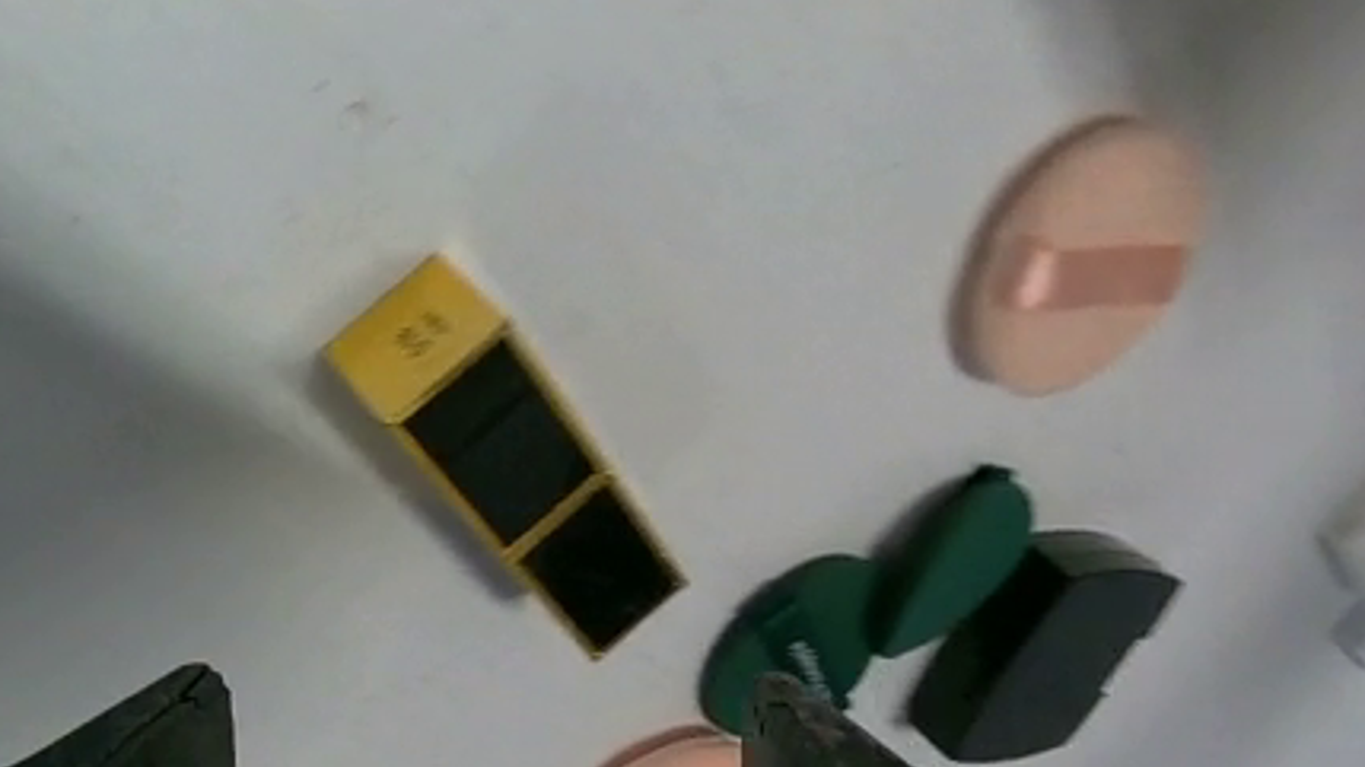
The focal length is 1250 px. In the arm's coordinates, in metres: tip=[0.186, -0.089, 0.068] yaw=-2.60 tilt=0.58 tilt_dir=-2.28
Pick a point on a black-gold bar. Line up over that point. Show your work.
Black-gold bar: pixel (434, 361)
Going straight down, the gripper lands at: (280, 441)
Offset right in the image: about 0.018 m
Offset up in the image: about 0.018 m
Image right, in the arm's axes = (cos(yaw), sin(yaw)) = (cos(-2.60), sin(-2.60)) = (-0.857, -0.516)
Image up, in the arm's axes = (-sin(yaw), cos(yaw)) = (0.516, -0.857)
Move = offset right * image right + offset up * image up = 0.018 * (-0.857, -0.516) + 0.018 * (0.516, -0.857) = (-0.006, -0.025) m
Goal = tip + move = (0.186, -0.089) + (-0.006, -0.025) = (0.180, -0.114) m
Distance to move = sqrt((-0.006)^2 + (-0.025)^2) = 0.026 m
Lined up before the move (within 0.02 m)? 0.026 >= 0.02, so no
